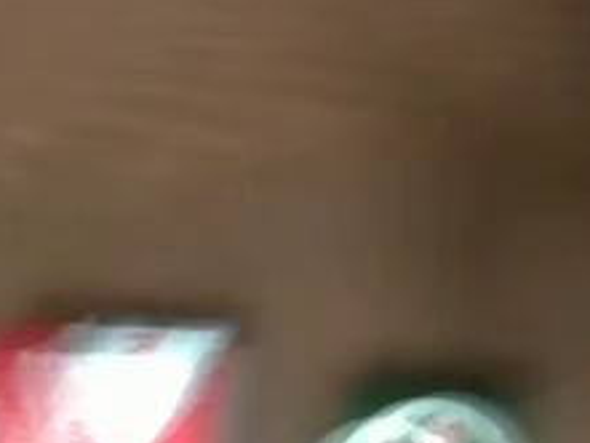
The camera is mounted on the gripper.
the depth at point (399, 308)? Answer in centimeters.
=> In camera coordinates, point (399, 308) has a depth of 30.3cm.
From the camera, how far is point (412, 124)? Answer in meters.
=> Measured from the camera, point (412, 124) is 0.320m away.
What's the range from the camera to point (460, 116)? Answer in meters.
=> Measured from the camera, point (460, 116) is 0.316m away.
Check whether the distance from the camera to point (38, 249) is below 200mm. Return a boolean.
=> False
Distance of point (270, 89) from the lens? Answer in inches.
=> From the viewpoint of this photo, point (270, 89) is 13.3in away.
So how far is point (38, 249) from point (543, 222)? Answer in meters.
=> As the crow flies, point (38, 249) to point (543, 222) is 0.188m.
